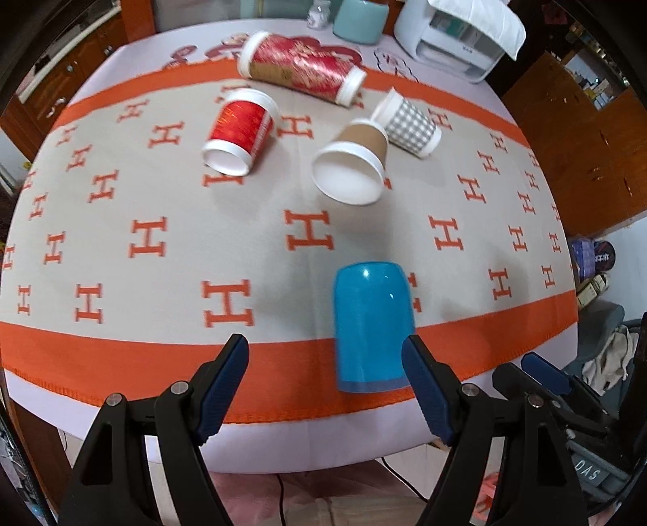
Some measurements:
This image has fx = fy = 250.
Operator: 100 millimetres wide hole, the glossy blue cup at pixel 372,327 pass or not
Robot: Yes.
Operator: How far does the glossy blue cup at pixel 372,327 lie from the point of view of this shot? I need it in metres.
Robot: 0.188 metres.
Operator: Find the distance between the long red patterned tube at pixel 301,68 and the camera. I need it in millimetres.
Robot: 248 millimetres.
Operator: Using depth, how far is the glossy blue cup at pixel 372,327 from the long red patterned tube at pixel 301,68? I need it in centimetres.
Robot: 32.9 centimetres.
